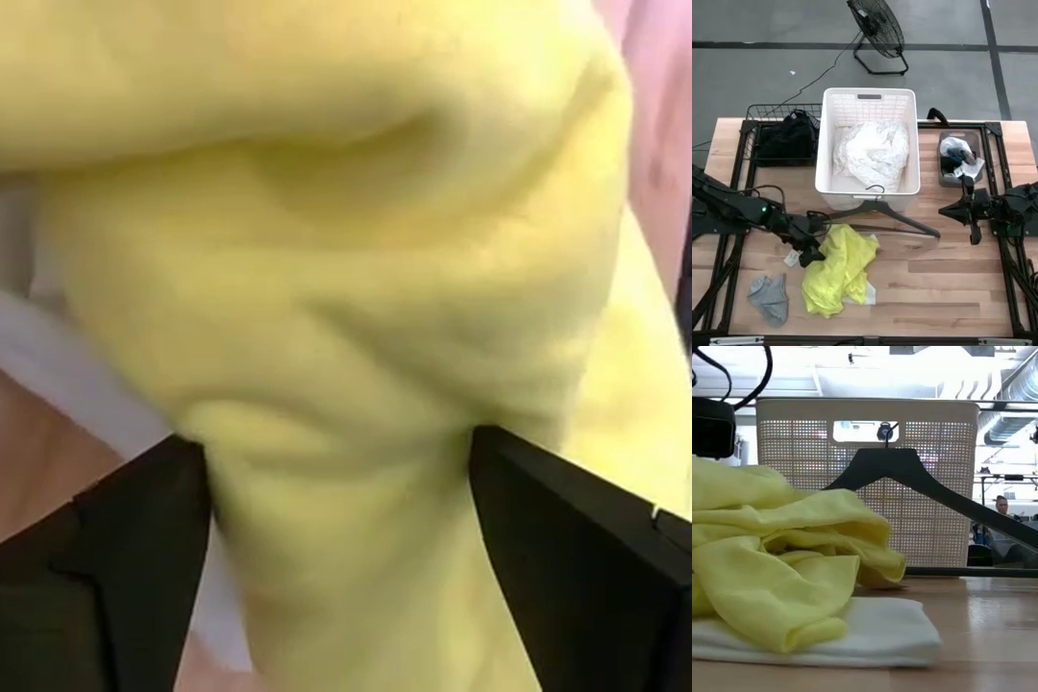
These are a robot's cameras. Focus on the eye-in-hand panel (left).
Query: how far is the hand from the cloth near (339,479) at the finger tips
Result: Something like 8 mm.
